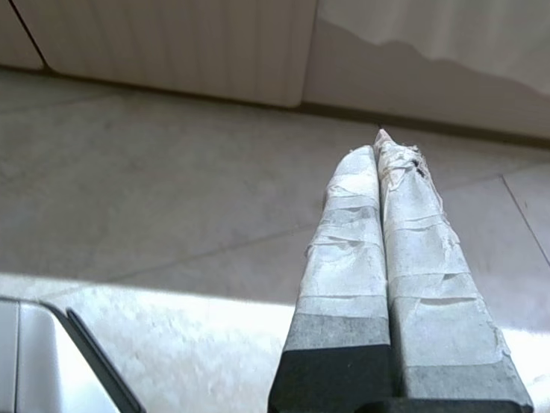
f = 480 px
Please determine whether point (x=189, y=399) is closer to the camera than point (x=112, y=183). Yes
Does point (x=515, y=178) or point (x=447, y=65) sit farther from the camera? Point (x=515, y=178)
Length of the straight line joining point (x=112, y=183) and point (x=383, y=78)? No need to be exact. 47 cm
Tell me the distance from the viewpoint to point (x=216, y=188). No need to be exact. 82 cm
